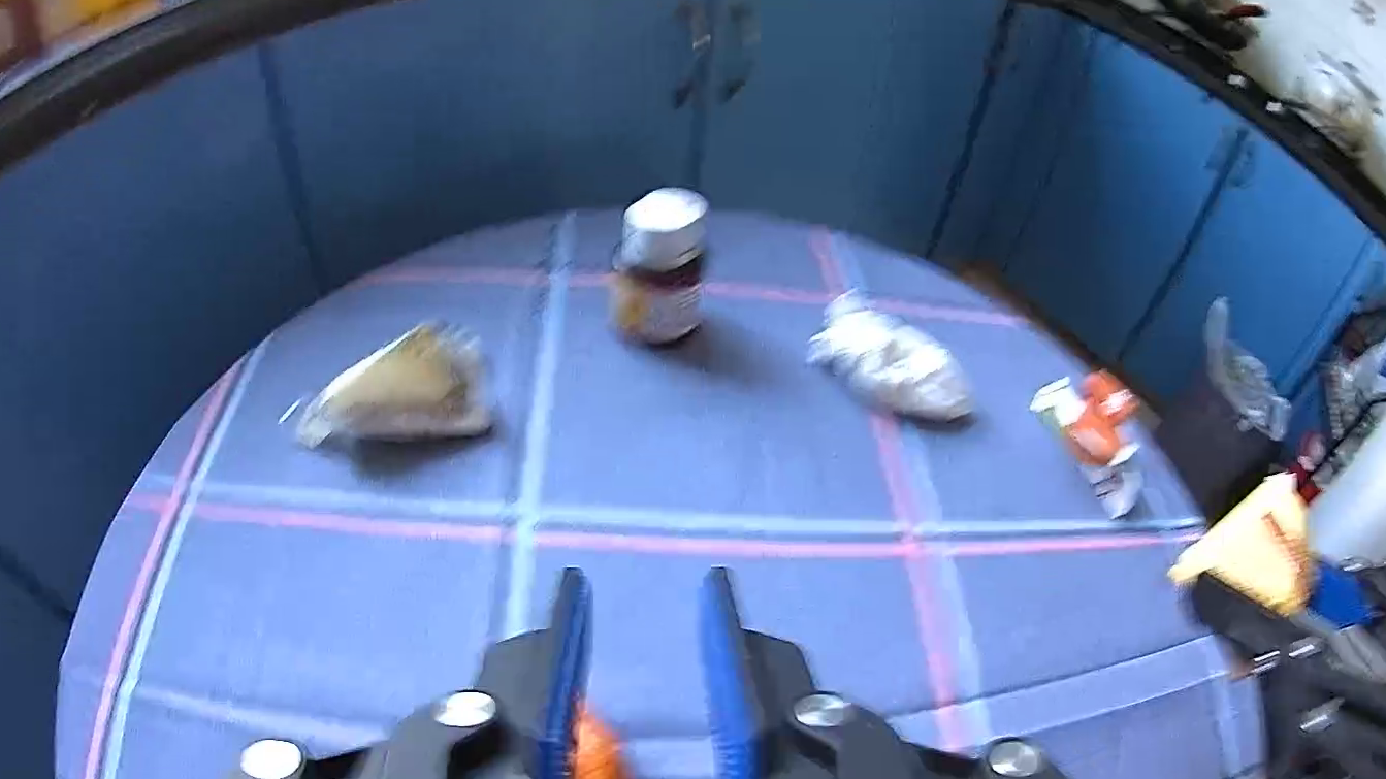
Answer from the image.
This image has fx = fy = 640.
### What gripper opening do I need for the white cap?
around 36 mm

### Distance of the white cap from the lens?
around 268 mm

